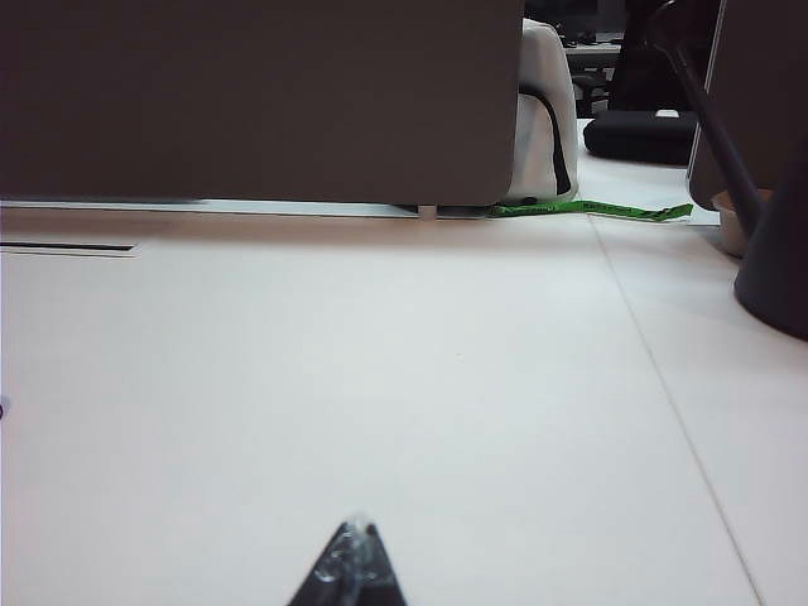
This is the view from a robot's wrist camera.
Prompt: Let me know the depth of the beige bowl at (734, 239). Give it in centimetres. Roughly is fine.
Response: about 59 centimeters

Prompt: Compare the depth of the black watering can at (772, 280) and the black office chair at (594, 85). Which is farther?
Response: the black office chair

